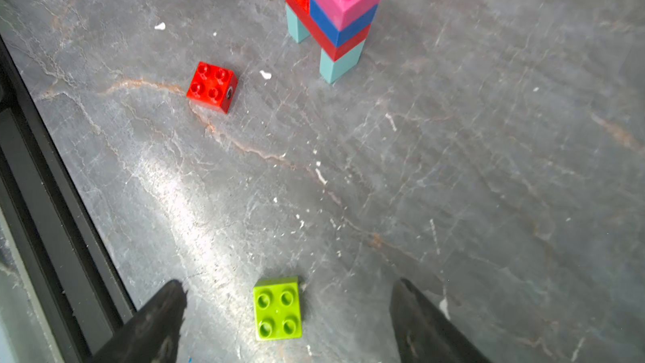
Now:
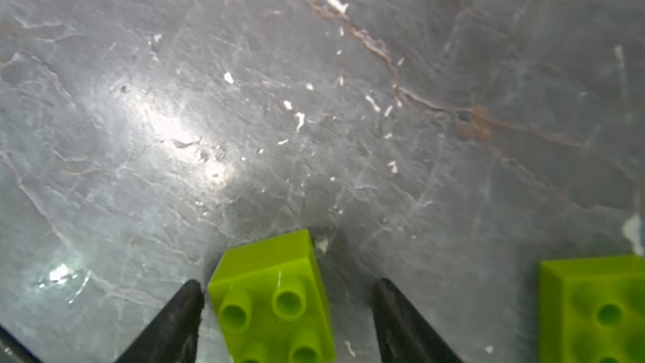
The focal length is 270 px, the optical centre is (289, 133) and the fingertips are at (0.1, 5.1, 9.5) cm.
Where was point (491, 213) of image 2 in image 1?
[381, 285]
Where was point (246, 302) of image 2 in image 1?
[269, 295]
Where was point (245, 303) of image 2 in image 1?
[268, 295]
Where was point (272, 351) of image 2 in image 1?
[275, 321]
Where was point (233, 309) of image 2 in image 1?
[262, 299]
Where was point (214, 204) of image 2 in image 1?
[257, 255]
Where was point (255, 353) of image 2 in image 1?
[268, 320]
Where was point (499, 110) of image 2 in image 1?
[384, 236]
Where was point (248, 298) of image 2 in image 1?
[269, 294]
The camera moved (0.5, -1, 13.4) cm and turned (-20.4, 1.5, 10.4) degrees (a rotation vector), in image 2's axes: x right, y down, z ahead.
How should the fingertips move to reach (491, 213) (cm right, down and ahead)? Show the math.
Same point in image 1: (381, 285)
Lens distortion: small
With the camera's turn undone = (381, 285) rotated by (20.4, -1.5, -10.4) degrees = (378, 160)
Shift in x = 378 - 491 = -113 px
Pixels from centre = 378 - 289 = 89 px
Depth = (focal length × move right - pixels from centre × move ahead) / shift = (270 × 0.5 - 89 × 13.4) / (-113) = (135 - 1192.6) / (-113) = -1057.6 / (-113) = 9.4 cm
Right of the camera ≈ 7.0 cm
Down from the camera ≈ 2.6 cm
Offset = (right, down, depth) - fingertips = (7.0, 2.6, 9.4) - (0.1, 5.1, 9.5) = (6.9, -2.5, -0.1) cm
Would the fingertips close on that exact spot? no
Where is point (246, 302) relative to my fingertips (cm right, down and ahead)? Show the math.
Same point in image 1: (269, 295)
Lens distortion: small, but non-square pixels can throw off triangulation
Depth ≈ 7.7 cm
Right of the camera ≈ -1.2 cm
Down from the camera ≈ 4.5 cm
Offset = (right, down, depth) - fingertips = (-1.2, 4.5, 7.7) - (0.1, 5.1, 9.5) = (-1.3, -0.6, -1.8) cm
Would the fingertips close on that exact spot? maybe
